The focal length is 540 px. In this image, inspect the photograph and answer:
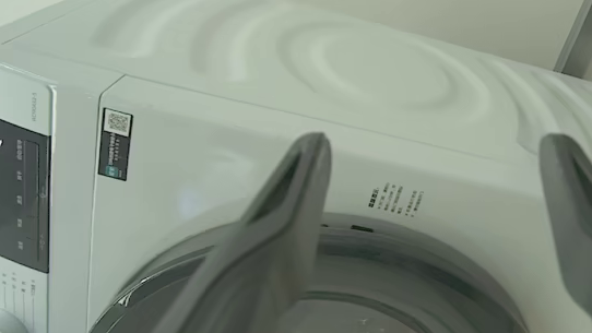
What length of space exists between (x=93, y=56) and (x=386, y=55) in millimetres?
366

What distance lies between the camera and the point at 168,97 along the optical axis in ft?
1.529

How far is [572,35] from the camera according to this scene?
0.917 metres

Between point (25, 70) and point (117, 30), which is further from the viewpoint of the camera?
point (117, 30)

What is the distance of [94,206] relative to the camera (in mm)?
504

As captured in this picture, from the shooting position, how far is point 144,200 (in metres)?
0.494

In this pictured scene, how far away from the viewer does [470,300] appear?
0.458m

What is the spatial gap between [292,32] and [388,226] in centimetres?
33.3

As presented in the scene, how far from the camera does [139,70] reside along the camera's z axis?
49.7 cm

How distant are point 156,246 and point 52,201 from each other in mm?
92

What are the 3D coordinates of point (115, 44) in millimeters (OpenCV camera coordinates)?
(-162, -114, 534)

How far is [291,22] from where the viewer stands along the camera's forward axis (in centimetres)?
74.0

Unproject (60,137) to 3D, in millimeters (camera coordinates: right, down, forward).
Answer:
(-184, -25, 476)

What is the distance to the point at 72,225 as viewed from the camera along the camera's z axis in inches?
20.32

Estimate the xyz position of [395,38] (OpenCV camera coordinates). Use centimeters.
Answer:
(15.1, -19.8, 80.5)

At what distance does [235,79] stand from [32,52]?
6.36 inches

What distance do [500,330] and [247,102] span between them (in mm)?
309

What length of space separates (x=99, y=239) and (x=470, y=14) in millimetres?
713

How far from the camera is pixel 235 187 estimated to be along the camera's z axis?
47.8 cm
